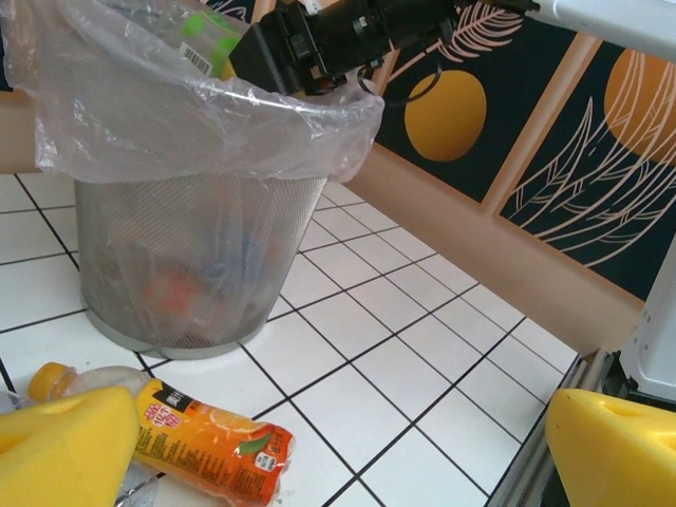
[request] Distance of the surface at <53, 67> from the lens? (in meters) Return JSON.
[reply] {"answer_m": 0.264}
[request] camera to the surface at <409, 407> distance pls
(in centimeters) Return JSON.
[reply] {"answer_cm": 47.4}
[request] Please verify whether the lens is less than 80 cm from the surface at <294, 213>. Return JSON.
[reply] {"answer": true}
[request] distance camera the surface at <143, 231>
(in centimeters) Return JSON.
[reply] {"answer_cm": 33.4}
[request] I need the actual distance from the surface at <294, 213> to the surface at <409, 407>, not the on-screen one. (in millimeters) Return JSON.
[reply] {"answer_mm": 263}
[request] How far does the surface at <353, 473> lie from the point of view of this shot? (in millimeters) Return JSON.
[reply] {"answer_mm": 384}
